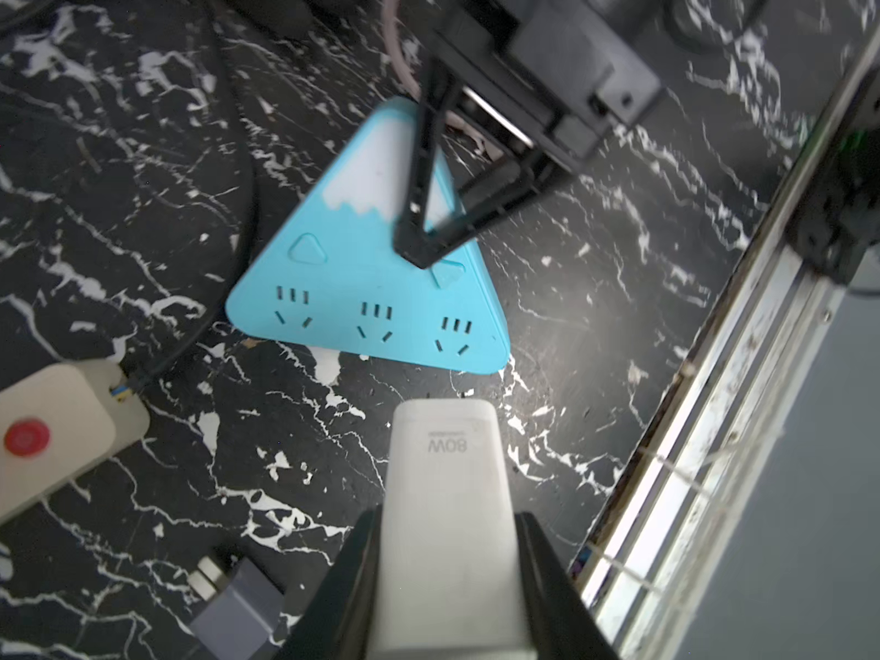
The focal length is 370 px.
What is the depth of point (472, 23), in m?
0.108
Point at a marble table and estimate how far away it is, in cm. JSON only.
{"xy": [621, 171], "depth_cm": 27.4}
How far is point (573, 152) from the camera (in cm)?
12.2
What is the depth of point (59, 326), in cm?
19.6
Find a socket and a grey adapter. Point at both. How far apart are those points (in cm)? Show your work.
Socket: pixel (358, 286), depth ≈ 18.1 cm
Grey adapter: pixel (243, 605), depth ≈ 18.6 cm
Offset across the image ≈ 16.2 cm
Depth offset = 18.6 − 18.1 = 0.5 cm
Distance = √(offset across the image² + depth offset²) = √(16.2² + 0.5²) = 16.2 cm
